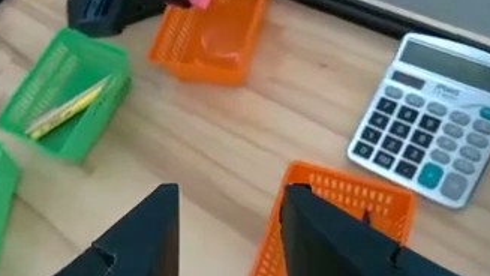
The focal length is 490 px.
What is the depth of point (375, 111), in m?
0.49
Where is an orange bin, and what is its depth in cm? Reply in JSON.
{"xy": [204, 42], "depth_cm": 61.7}
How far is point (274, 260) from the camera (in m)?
0.46
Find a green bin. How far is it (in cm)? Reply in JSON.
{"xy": [81, 59], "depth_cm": 64.7}
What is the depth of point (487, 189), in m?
0.45
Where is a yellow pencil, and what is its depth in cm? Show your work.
Position in the image: (62, 114)
Endpoints: (29, 134), (104, 87)
Size in pixels = sqrt((104 - 29)^2 + (134 - 87)^2) = 89 px
Physical size: about 11.1 cm
Distance = focal length * physical size / size in pixels = 490 * 11.1 / 89 = 61.1 cm
